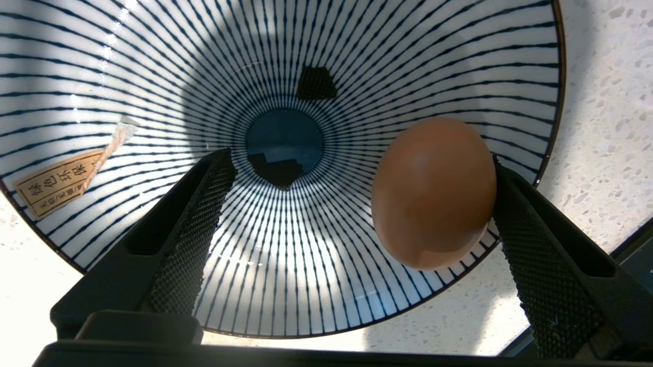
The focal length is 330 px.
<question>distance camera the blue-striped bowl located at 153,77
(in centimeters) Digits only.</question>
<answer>12.1</answer>
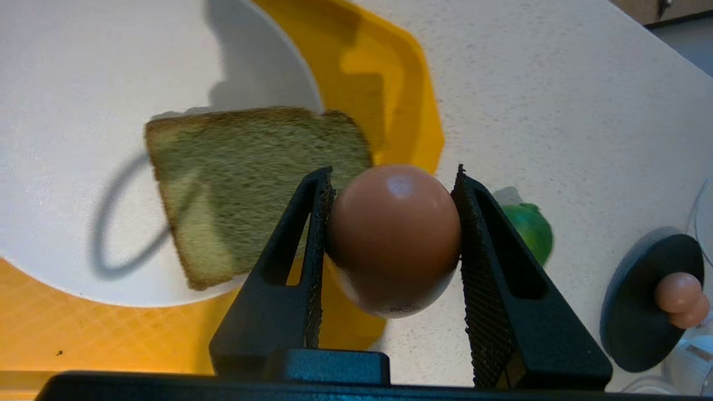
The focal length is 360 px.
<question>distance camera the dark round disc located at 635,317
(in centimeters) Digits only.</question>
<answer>47.5</answer>
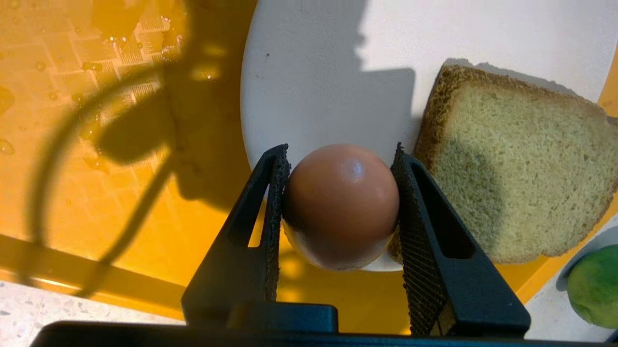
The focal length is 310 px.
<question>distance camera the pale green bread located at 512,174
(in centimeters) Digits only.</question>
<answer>16.2</answer>
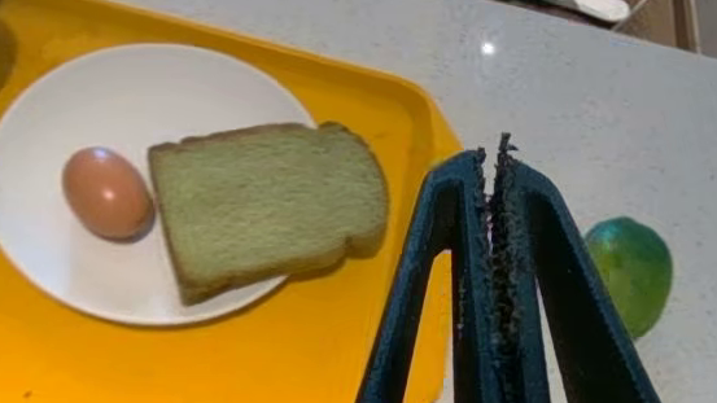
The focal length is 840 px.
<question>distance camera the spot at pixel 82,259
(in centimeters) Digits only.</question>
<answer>48.2</answer>
